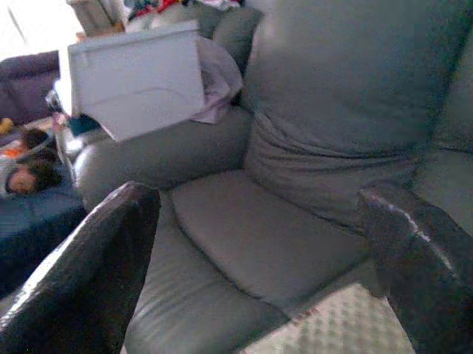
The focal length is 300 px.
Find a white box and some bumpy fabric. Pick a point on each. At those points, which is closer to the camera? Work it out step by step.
White box: at (135, 81), depth: about 83.3 cm
Bumpy fabric: at (349, 79), depth: about 61.5 cm
Depths: 61.5 < 83.3
Answer: bumpy fabric
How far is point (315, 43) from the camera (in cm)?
65.3
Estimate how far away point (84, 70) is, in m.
0.756
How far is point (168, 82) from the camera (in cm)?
88.5
